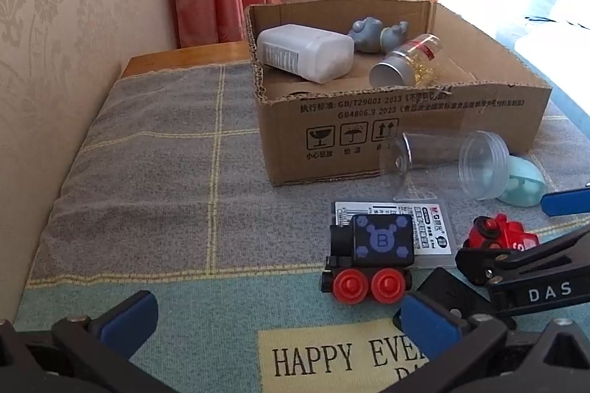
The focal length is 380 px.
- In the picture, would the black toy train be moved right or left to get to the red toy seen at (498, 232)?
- right
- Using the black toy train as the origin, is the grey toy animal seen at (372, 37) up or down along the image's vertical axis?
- up
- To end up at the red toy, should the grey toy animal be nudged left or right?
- right
